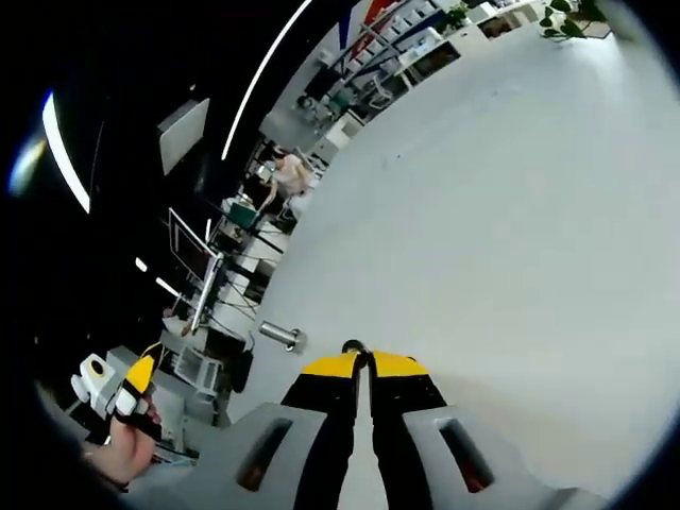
What's the spatial distance between the spot at (271, 298) and the short metal threaded stud at (281, 336) in cm? Format: JSON
=> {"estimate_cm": 29.3}
Check whether the white table at (510, 234) lies at a greater depth than the short metal threaded stud at (281, 336). Format: JSON
=> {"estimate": false}
Tell me how far into the scene the spot at (465, 233) sits, measured from the camera. I need it in cm. Format: JSON
=> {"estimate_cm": 18.3}
Depth-wise, which is further back, the spot at (421, 266) or the spot at (344, 222)? Format: JSON
=> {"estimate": "spot at (344, 222)"}
